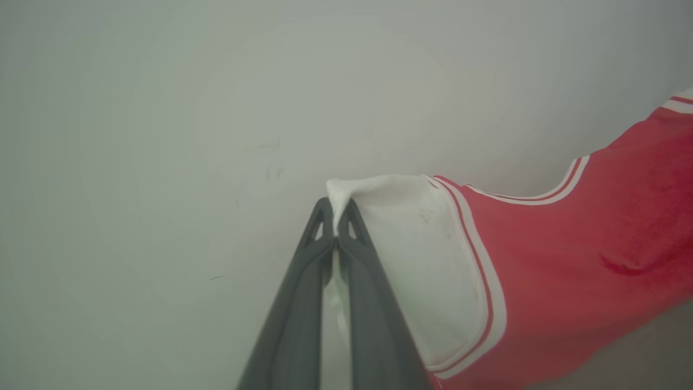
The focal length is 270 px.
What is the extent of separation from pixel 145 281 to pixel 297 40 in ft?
1.013

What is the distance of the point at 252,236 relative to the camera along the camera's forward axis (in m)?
0.305

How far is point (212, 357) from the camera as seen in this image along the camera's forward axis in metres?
0.377

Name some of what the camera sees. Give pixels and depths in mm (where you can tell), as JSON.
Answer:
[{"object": "pale plain wall", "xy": [216, 108], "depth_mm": 246}, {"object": "garment", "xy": [569, 254]}]

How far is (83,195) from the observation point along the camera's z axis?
24.7 centimetres

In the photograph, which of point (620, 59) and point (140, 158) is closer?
point (140, 158)

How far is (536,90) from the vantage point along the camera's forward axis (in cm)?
31.7

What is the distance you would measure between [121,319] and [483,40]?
52.8 cm

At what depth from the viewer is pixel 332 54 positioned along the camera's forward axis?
0.251m

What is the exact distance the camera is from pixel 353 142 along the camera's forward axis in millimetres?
289

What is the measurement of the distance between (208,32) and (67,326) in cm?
37.3

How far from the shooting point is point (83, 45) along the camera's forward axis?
0.204 metres

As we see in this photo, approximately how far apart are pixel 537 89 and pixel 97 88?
0.461m

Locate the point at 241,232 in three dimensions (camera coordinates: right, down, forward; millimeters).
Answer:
(-115, 51, 300)

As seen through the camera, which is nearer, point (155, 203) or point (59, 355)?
point (155, 203)

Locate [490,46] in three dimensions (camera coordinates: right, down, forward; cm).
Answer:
(16.1, -15.4, 28.2)

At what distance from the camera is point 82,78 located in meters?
0.212

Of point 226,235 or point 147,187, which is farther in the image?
point 226,235
